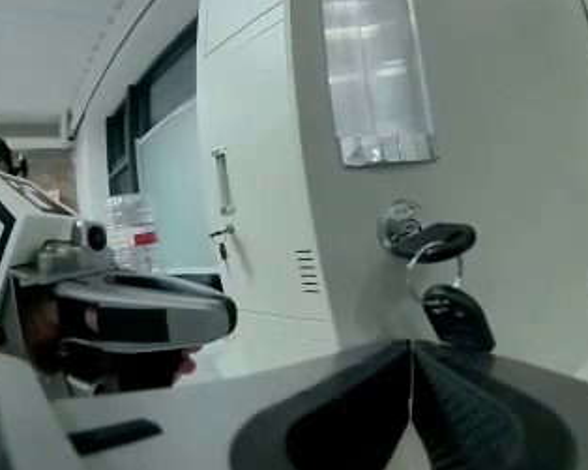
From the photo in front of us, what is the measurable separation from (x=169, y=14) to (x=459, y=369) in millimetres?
2743

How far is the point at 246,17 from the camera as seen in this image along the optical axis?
0.403 meters

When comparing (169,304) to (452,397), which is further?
(169,304)

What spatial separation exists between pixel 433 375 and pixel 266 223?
359 mm

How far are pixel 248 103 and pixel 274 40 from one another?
10.0 centimetres

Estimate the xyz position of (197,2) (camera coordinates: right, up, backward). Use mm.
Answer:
(-857, 1640, -1823)

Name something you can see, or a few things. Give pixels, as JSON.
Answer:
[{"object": "fob", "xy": [457, 319]}]

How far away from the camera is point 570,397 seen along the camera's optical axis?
4.3 centimetres

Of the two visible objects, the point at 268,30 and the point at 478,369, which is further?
the point at 268,30

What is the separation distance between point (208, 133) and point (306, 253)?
282 mm

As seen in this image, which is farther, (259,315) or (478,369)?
(259,315)

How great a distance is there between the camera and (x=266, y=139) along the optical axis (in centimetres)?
39.8

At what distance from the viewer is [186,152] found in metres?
2.232

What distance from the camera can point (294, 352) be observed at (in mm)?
447

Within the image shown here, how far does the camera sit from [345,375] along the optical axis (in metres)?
0.082

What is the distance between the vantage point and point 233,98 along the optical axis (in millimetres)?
441

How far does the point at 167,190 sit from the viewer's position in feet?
8.292

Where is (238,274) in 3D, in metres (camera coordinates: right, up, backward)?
(-0.093, -0.065, -0.503)
